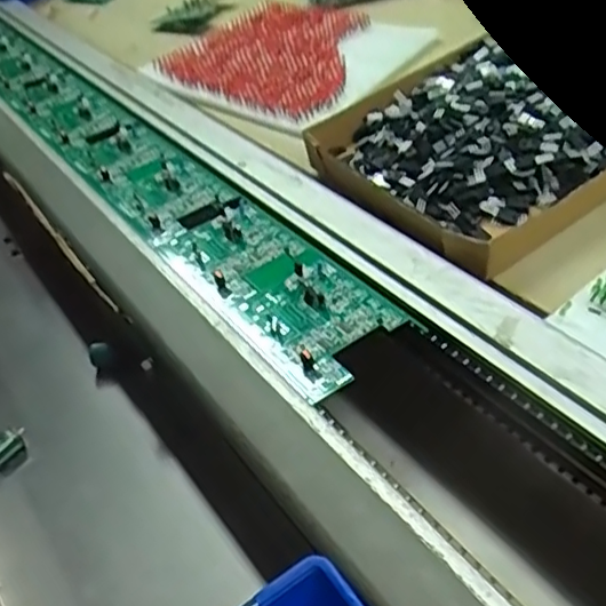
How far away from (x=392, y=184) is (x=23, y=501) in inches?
14.15

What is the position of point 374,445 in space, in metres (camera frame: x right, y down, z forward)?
(0.053, 0.105, 0.501)

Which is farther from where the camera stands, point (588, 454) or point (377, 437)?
point (377, 437)

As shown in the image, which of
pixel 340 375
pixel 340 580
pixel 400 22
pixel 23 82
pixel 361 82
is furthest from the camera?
pixel 23 82

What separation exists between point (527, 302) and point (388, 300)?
0.096 m

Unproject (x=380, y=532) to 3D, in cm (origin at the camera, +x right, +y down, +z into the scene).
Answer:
(3.7, 11.0, 32.6)

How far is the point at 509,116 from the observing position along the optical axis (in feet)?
1.816

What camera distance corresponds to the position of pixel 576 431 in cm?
36.7

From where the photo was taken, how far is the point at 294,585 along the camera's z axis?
311 mm

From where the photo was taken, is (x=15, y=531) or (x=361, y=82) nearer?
(x=15, y=531)

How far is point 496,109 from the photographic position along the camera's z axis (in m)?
0.564

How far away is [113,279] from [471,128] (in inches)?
12.30

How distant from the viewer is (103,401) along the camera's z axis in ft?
1.689

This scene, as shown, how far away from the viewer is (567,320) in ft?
1.392

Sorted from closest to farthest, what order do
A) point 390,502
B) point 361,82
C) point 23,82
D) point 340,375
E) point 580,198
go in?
1. point 390,502
2. point 340,375
3. point 580,198
4. point 361,82
5. point 23,82

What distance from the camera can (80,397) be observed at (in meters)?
0.529

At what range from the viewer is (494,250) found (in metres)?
0.467

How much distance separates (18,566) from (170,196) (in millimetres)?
331

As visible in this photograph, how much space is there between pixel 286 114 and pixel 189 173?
0.125 meters

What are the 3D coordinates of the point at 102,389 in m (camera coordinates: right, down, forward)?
(-0.155, 0.067, 0.526)

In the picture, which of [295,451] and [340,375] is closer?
[295,451]

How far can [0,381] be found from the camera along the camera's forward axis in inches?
23.36

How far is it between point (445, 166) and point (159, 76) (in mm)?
422
